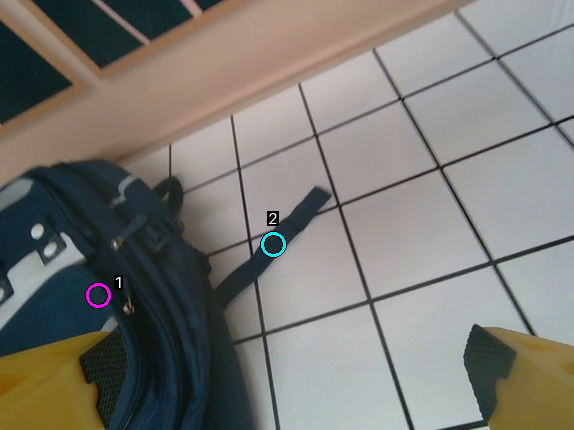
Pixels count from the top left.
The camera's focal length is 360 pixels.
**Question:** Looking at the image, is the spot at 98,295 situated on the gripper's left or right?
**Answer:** left

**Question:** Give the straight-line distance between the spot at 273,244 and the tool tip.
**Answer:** approximately 26.3 centimetres

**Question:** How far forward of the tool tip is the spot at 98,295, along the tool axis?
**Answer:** approximately 15.3 centimetres

